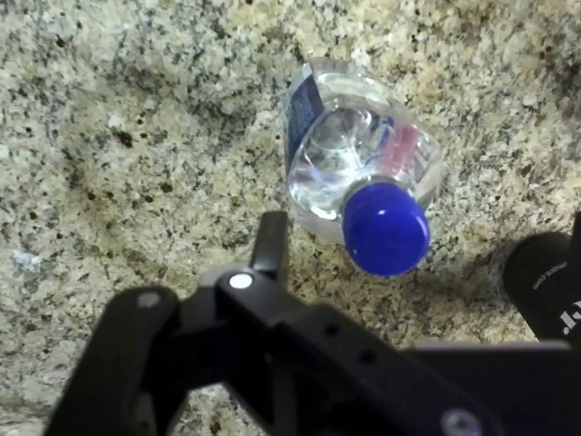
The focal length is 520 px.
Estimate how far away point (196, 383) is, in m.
0.12
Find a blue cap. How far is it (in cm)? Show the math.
Location: (384, 219)
Endpoints: (386, 183), (386, 275)
Size in the image = 275 - 183 = 92 px
True size ~ 3.3 cm
Depth = focal length * true size / size in the image = 520 * 3.3 / 92 = 18.7 cm
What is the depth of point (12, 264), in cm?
36.4
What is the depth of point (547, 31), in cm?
34.3
